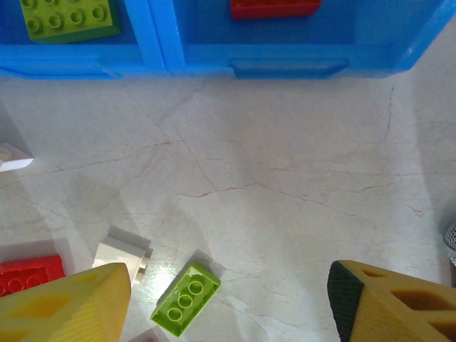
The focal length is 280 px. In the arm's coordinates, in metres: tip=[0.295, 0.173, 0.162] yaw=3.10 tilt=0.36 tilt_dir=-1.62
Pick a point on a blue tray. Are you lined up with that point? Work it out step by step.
Blue tray: at (353, 38)
Where the gripper would land: (227, 196)
Error right in the image ~ 0.100 m
Error up in the image ~ 0.127 m
Image right, in the arm's axes = (cos(yaw), sin(yaw)) = (cos(3.10), sin(3.10)) = (-0.999, 0.042)
Image up, in the arm's axes = (-sin(yaw), cos(yaw)) = (-0.042, -0.999)
Move = error right * image right + error up * image up = 0.100 * (-0.999, 0.042) + 0.127 * (-0.042, -0.999) = (-0.105, -0.123) m
New position = tip + move = (0.295, 0.173) + (-0.105, -0.123) = (0.190, 0.050) m
Length of the move = sqrt((-0.105)**2 + (-0.123)**2) = 0.162 m
Lined up (within 0.02 m)? 0.162 >= 0.02, so no
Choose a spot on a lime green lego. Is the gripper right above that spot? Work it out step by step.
Lime green lego: at (54, 21)
Where the gripper would land: (227, 196)
Error right in the image ~ -0.126 m
Error up in the image ~ 0.136 m
Image right, in the arm's axes = (cos(yaw), sin(yaw)) = (cos(3.10), sin(3.10)) = (-0.999, 0.042)
Image up, in the arm's axes = (-sin(yaw), cos(yaw)) = (-0.042, -0.999)
Move = error right * image right + error up * image up = -0.126 * (-0.999, 0.042) + 0.136 * (-0.042, -0.999) = (0.120, -0.141) m
New position = tip + move = (0.295, 0.173) + (0.120, -0.141) = (0.415, 0.032) m
Length of the move = sqrt(0.120**2 + (-0.141)**2) = 0.185 m
Lined up (within 0.02 m)? 0.185 >= 0.02, so no
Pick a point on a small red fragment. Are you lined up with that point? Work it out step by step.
Small red fragment: at (21, 274)
Where the gripper would land: (227, 196)
Error right in the image ~ -0.175 m
Error up in the image ~ -0.062 m
Image right, in the arm's axes = (cos(yaw), sin(yaw)) = (cos(3.10), sin(3.10)) = (-0.999, 0.042)
Image up, in the arm's axes = (-sin(yaw), cos(yaw)) = (-0.042, -0.999)
Move = error right * image right + error up * image up = -0.175 * (-0.999, 0.042) + (-0.062) * (-0.042, -0.999) = (0.177, 0.055) m
New position = tip + move = (0.295, 0.173) + (0.177, 0.055) = (0.472, 0.228) m
Length of the move = sqrt(0.177**2 + 0.055**2) = 0.185 m
Lined up (within 0.02 m)? 0.185 >= 0.02, so no
